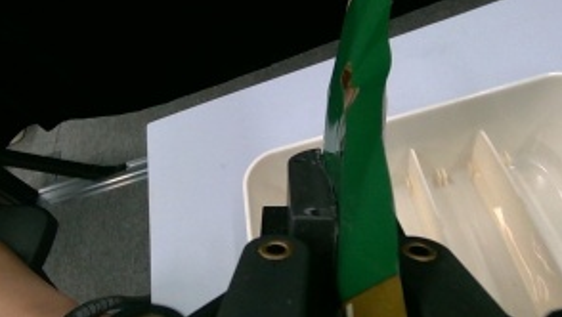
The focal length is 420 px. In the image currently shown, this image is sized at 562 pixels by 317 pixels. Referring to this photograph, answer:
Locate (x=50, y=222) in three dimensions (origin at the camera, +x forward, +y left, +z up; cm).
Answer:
(44.0, 24.4, -6.8)

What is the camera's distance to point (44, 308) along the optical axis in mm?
310

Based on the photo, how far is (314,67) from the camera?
0.458m

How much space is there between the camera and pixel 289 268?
0.067 metres

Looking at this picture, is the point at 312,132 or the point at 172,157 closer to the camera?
the point at 312,132

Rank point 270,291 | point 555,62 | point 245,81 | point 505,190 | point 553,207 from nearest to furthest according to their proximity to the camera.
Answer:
point 270,291 < point 505,190 < point 553,207 < point 555,62 < point 245,81

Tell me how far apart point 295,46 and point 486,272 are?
3.161 feet

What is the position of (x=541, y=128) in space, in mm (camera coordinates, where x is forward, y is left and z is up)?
(303, -191, 22)

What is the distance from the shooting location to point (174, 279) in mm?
366

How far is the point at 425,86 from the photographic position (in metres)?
0.406

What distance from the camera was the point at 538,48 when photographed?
15.44 inches

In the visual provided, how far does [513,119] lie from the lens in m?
0.295

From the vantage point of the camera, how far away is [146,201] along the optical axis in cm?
128.7

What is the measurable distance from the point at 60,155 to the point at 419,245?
5.409 ft

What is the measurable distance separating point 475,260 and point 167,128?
336 mm

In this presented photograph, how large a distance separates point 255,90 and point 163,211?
0.537ft

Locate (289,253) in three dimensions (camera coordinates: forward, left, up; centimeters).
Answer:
(7.1, -0.1, -1.6)

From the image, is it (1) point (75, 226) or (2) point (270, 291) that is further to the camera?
(1) point (75, 226)

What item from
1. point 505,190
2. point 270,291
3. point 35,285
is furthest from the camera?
point 35,285

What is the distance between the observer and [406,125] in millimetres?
287

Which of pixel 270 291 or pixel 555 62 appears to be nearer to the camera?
pixel 270 291

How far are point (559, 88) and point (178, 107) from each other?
1.239 metres
